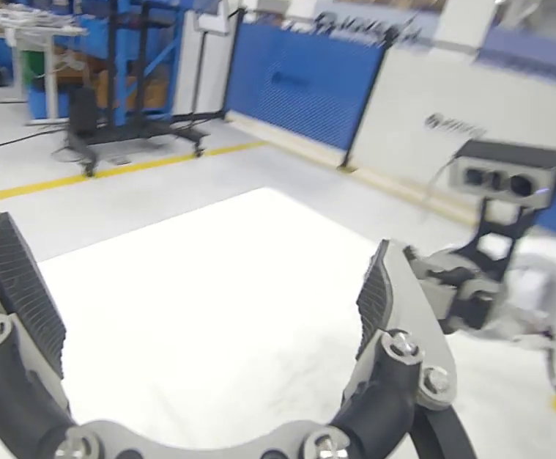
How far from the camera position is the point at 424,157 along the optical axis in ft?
10.79

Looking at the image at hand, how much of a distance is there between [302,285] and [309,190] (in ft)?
7.86

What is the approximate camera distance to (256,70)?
12.291ft

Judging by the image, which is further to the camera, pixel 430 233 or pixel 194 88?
pixel 194 88

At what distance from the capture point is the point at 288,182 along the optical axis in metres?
2.93

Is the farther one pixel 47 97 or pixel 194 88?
pixel 194 88

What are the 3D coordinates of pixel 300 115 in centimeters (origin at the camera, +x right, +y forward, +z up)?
(22.9, 367.7, 116.9)

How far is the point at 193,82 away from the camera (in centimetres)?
357.3

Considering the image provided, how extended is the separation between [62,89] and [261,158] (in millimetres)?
1872

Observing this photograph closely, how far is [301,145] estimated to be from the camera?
3.80 meters

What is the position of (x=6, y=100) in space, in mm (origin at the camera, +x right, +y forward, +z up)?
(-2596, 2888, 1253)

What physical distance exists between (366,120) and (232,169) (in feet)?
4.62

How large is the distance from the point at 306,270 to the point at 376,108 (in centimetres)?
310.1

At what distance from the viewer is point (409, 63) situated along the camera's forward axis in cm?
308.4

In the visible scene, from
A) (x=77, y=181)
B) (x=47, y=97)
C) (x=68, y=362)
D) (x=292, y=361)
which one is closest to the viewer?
(x=68, y=362)

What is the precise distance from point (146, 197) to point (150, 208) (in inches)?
5.21

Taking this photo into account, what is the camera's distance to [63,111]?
9.032ft

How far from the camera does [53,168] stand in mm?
2056

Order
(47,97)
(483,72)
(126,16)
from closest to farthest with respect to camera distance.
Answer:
(126,16)
(47,97)
(483,72)

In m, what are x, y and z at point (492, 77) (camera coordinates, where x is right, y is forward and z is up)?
(1.589, 2.836, 1.132)

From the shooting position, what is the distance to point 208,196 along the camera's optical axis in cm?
233.2

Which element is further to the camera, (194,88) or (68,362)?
(194,88)

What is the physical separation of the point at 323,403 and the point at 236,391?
0.311 ft
